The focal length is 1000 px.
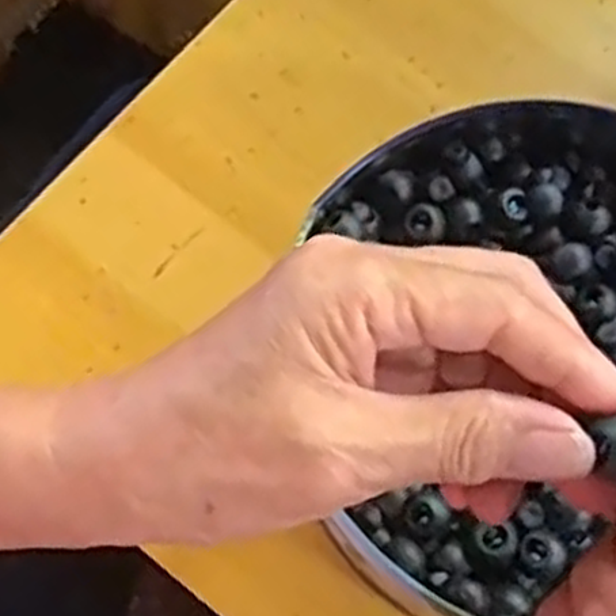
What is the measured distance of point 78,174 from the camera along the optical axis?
42.6 centimetres

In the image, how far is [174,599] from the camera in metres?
0.88

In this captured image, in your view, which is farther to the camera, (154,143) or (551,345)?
(154,143)

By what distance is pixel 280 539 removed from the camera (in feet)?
1.26

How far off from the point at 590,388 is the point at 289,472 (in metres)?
0.08

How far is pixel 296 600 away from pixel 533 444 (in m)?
0.17

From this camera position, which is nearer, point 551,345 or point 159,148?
point 551,345

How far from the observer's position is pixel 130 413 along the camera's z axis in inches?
9.80

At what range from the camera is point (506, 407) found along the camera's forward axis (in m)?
0.24

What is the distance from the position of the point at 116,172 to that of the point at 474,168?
154mm

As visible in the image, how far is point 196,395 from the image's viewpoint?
9.50 inches

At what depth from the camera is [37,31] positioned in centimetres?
94.7

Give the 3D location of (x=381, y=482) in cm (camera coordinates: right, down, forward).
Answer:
(1.8, 4.1, 23.8)

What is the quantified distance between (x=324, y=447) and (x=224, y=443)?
0.077 ft

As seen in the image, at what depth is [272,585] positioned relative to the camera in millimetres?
380

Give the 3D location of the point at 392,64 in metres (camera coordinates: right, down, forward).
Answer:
(0.038, -0.108, 0.439)

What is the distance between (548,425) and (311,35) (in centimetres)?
25.6

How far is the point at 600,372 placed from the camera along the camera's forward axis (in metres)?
0.24

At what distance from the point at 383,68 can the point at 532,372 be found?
0.23 m

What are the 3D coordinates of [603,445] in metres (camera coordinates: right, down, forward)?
(0.071, 0.033, 0.238)
